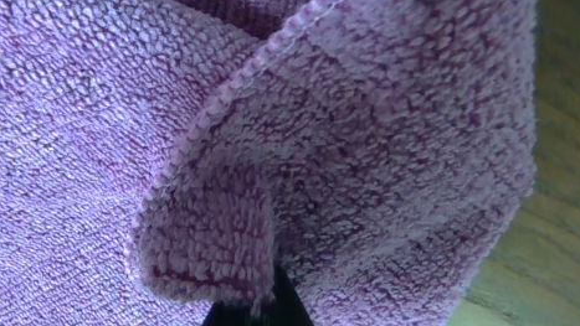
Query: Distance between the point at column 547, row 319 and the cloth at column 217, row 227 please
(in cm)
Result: Looks like 11.3 centimeters.
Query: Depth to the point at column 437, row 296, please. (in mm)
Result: Close to 110 millimeters.
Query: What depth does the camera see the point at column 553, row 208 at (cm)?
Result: Looks like 11.7 centimeters.
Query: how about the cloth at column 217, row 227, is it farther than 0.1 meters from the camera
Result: no
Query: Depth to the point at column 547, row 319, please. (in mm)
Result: 135 millimeters, roughly.
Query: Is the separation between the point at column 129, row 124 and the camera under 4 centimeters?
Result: no
